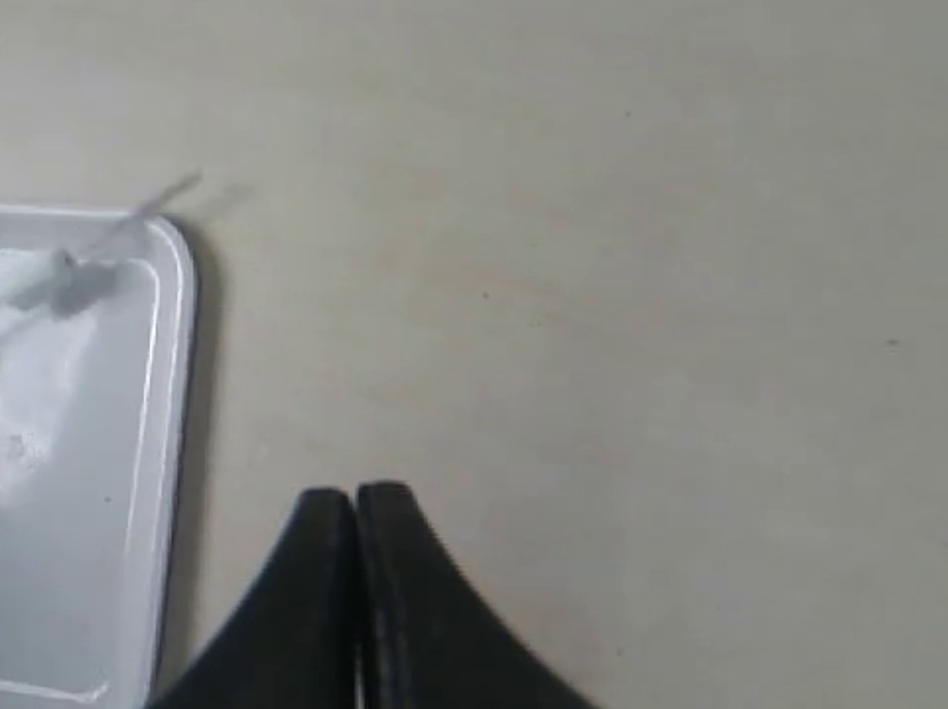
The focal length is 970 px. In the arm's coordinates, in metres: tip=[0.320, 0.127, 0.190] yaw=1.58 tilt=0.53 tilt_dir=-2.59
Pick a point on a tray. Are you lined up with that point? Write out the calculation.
Tray: pixel (14, 615)
Where the gripper would land: (518, 459)
Gap right in the picture ≈ -0.182 m
Gap up in the picture ≈ -0.063 m
Picture right, in the arm's axes = (cos(yaw), sin(yaw)) = (cos(1.58), sin(1.58)) = (-0.009, 1.000)
Picture up, in the arm's axes = (-sin(yaw), cos(yaw)) = (-1.000, -0.009)
Move = gap right × picture right + gap up × picture up = -0.182 × (-0.009, 1.000) + (-0.063) × (-1.000, -0.009) = (0.065, -0.181) m
New position = tip + move = (0.320, 0.127) + (0.065, -0.181) = (0.385, -0.054) m
Distance to move = √(0.065² + (-0.181)²) = 0.192 m
Lined up (within 0.02 m)? 0.192 ≥ 0.02, so no
